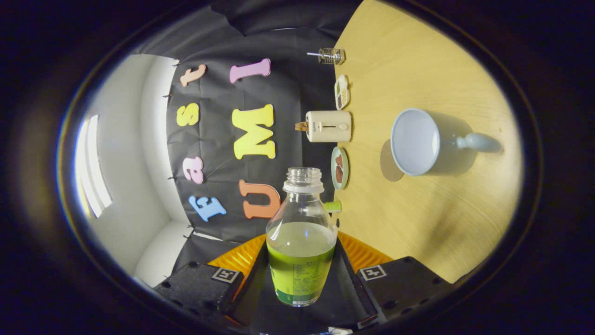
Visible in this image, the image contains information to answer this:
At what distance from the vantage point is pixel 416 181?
217mm

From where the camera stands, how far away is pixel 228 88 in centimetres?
73.5

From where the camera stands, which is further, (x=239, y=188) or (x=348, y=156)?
(x=239, y=188)

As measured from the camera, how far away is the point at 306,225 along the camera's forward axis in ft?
0.33

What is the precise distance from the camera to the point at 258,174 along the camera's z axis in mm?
906

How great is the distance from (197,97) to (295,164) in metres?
0.92

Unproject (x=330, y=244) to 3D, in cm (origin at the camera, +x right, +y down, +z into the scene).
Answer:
(2.2, 6.4, 10.0)

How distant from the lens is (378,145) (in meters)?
0.35

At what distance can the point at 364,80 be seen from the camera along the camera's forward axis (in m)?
0.35

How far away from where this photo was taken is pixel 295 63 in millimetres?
677

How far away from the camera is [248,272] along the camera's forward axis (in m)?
0.07

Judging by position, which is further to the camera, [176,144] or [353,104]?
[176,144]

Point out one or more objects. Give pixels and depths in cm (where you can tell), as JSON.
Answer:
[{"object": "pale blue cup", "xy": [416, 142]}, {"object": "cream toaster", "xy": [327, 126], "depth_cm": 50.3}, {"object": "wooden table", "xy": [418, 232], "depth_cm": 18.6}, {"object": "divided snack tray", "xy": [342, 91], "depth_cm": 50.2}, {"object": "wire holder", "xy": [331, 56]}, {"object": "clear bottle", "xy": [301, 242]}]

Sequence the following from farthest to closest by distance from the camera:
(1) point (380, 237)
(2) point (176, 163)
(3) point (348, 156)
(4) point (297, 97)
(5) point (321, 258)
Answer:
(2) point (176, 163) → (4) point (297, 97) → (3) point (348, 156) → (1) point (380, 237) → (5) point (321, 258)

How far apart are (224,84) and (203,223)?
132.4 centimetres

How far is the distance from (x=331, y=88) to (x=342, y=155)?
1.643 feet

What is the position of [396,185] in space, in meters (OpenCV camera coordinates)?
(0.209, 0.038, 0.283)

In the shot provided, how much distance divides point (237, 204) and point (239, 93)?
85.9cm
